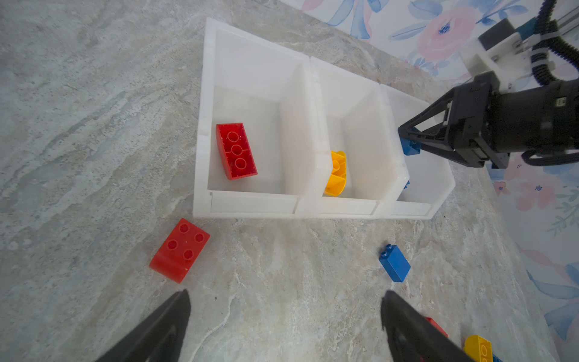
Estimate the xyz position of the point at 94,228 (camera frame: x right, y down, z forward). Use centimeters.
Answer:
(-17.0, 3.6, 18.1)

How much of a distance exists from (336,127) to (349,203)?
0.147 metres

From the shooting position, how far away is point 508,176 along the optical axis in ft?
1.893

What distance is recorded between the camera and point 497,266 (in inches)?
17.13

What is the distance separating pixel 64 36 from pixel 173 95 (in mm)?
114

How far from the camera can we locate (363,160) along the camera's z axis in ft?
1.014

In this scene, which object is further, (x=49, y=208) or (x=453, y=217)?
(x=453, y=217)

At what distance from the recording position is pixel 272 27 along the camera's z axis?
14.29 inches

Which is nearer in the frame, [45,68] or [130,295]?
[130,295]

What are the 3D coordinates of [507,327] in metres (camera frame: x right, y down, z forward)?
(0.426, 0.253, 0.387)

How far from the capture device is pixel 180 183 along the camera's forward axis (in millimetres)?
222

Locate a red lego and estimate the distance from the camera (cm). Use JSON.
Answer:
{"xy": [180, 249], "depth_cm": 18.6}

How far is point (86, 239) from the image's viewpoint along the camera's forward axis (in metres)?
0.177

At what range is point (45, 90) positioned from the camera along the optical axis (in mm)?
196

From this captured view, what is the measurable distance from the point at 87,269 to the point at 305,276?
0.694 ft

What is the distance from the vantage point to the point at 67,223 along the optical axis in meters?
0.175

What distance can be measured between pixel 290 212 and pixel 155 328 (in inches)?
6.55

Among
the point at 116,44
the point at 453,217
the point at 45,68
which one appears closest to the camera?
the point at 45,68
